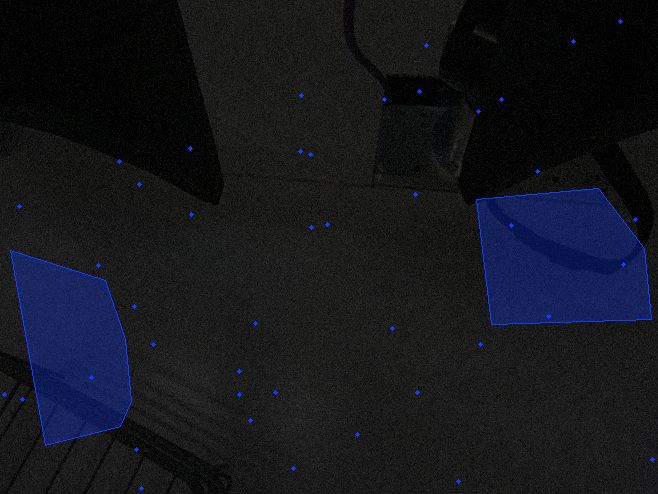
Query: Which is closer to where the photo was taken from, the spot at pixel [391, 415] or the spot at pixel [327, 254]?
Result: The spot at pixel [391, 415]
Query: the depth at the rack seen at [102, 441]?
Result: Around 33.3 cm
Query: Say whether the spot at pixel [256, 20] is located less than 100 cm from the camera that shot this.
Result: Yes
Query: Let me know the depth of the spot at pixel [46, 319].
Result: Around 37.9 cm
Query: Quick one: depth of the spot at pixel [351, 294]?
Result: Around 35.1 cm
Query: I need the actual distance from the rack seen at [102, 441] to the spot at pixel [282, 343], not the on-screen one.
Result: Around 17.1 cm
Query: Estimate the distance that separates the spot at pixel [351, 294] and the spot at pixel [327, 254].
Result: Around 4.2 cm
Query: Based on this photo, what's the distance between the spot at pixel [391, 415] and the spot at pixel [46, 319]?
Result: Around 33.1 cm
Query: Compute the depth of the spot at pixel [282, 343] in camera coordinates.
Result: Around 34.3 cm
